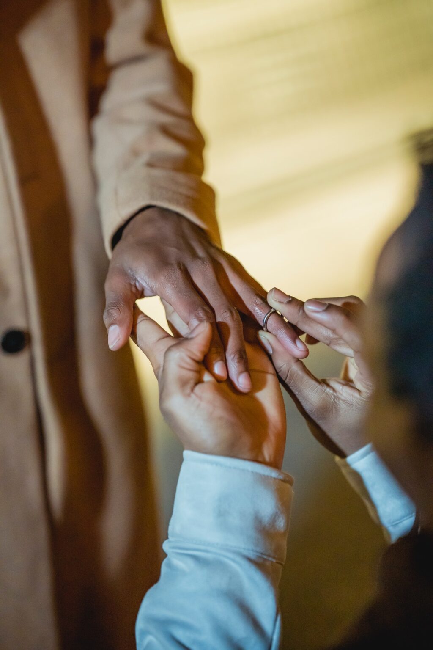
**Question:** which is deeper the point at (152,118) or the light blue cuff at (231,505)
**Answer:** The point at (152,118)

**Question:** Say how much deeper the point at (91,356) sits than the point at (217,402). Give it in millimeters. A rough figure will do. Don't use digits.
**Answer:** One hundred thirty-five millimetres

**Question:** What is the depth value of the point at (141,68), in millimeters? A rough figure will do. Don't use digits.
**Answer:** Six hundred forty-one millimetres

